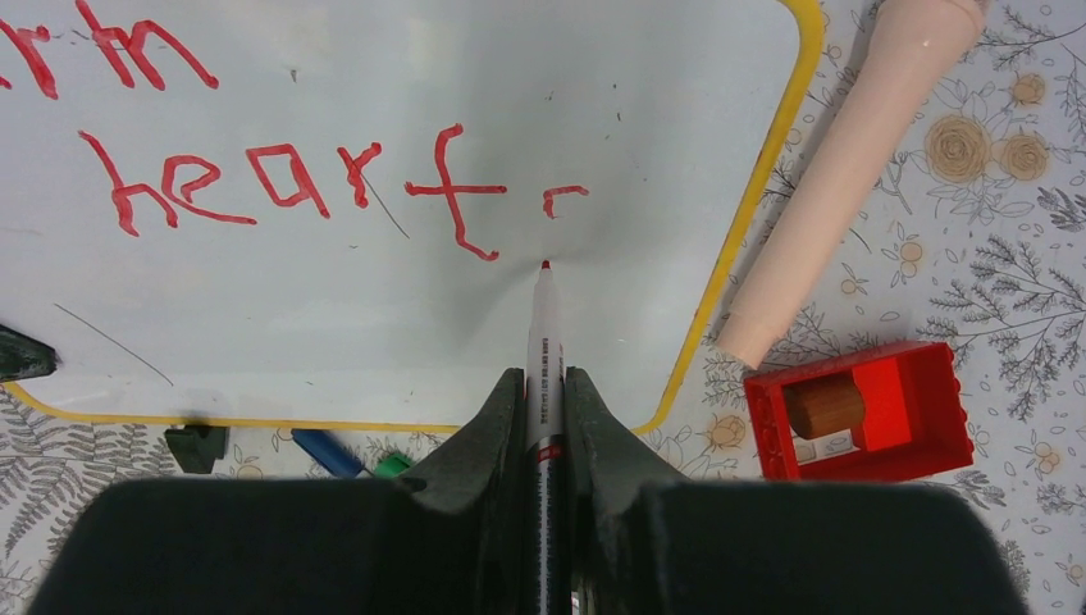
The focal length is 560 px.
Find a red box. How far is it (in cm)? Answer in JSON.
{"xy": [911, 436], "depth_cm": 29.8}
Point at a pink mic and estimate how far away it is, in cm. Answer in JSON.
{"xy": [929, 31], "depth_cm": 27.7}
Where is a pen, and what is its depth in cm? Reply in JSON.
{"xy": [541, 385], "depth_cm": 12.3}
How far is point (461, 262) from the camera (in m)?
0.19
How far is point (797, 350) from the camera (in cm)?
31.2
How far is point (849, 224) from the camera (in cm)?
28.7
